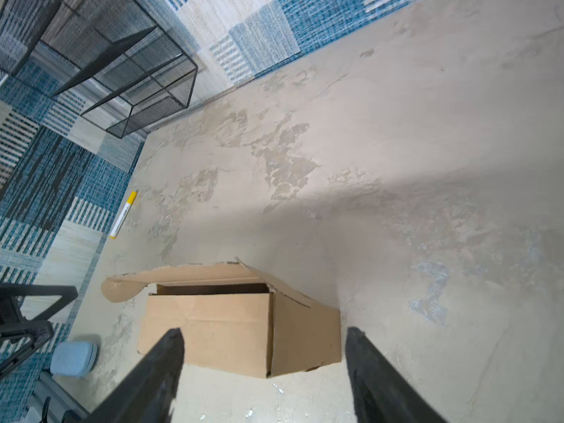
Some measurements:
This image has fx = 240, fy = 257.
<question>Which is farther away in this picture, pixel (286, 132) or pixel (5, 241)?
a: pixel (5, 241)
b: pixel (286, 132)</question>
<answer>a</answer>
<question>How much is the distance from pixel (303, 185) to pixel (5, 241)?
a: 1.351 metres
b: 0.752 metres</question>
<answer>b</answer>
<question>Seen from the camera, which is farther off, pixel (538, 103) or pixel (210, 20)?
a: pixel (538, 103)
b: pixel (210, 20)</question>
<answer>b</answer>
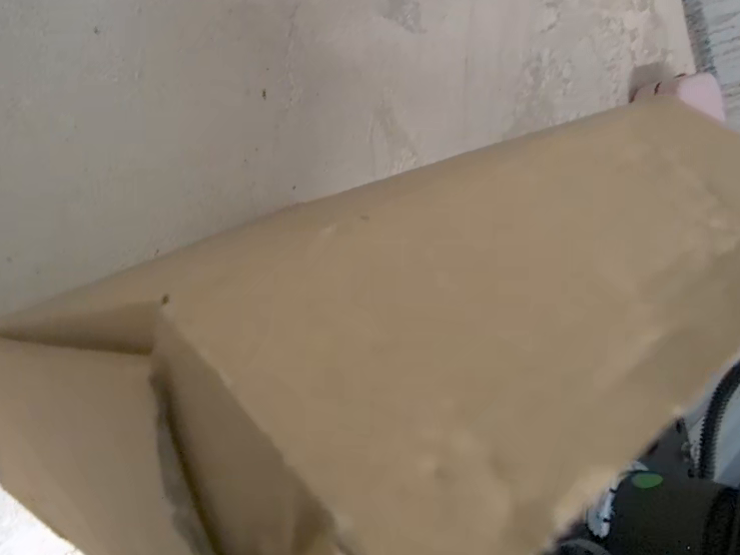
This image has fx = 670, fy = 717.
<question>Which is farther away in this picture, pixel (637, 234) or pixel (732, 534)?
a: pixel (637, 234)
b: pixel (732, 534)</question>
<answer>b</answer>
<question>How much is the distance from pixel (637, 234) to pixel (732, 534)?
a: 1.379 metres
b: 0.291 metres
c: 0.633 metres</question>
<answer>b</answer>
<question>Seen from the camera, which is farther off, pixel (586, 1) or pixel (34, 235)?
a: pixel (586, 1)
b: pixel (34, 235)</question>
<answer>a</answer>
